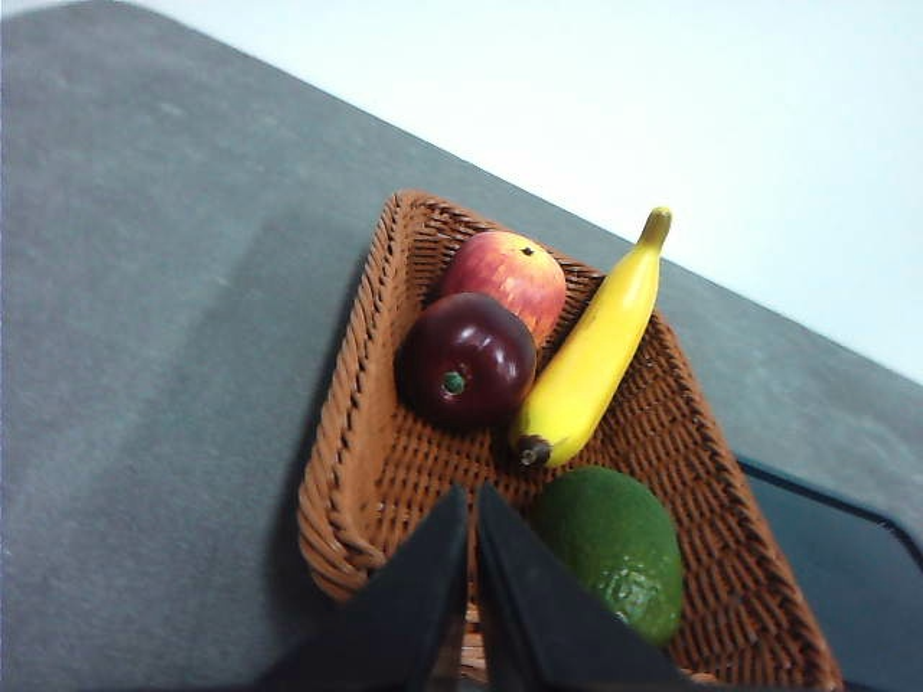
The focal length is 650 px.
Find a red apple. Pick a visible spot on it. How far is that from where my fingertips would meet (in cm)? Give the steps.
Where the fingertips would meet: at (477, 504), depth ≈ 12.3 cm
Red apple: at (508, 278), depth ≈ 34.3 cm
Ahead = object depth - fingertip depth = 34.3 - 12.3 = 22.0 cm
Right of the fingertips ≈ 1.8 cm
Down from the fingertips ≈ -6.5 cm
Total distance = √(ahead² + right² + down²) = √(22.0² + 1.8² + (-6.5)²) = 23.0 cm
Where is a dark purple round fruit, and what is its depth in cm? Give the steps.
Pixel: (465, 362)
Opposite edges: (432, 423), (501, 305)
Apparent size = √((501 - 432)² + (423 - 305)²) = 137 px
Actual size ≈ 6.5 cm
Distance from the camera = focal length × actual size / apparent size = 650 × 6.5 / 137 = 30.8 cm
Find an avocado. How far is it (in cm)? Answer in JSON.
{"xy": [619, 548], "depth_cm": 23.4}
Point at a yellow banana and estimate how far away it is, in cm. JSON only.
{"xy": [594, 353], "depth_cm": 35.3}
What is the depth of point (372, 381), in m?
0.239
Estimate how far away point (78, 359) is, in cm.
26.1
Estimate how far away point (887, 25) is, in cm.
63.6
